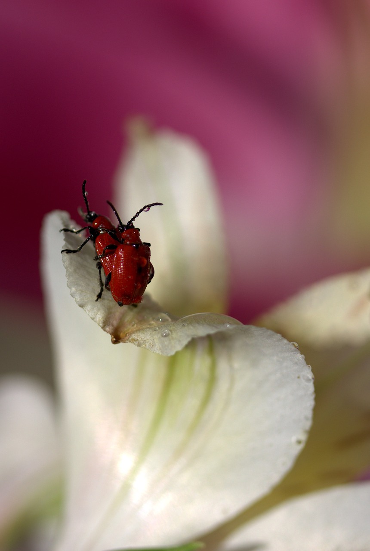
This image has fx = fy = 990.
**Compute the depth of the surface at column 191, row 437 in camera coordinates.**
8.4 centimetres

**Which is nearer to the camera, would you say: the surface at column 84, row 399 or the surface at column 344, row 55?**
the surface at column 84, row 399

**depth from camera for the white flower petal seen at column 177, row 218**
10.2 centimetres

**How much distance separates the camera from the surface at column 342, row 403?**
8.7 centimetres

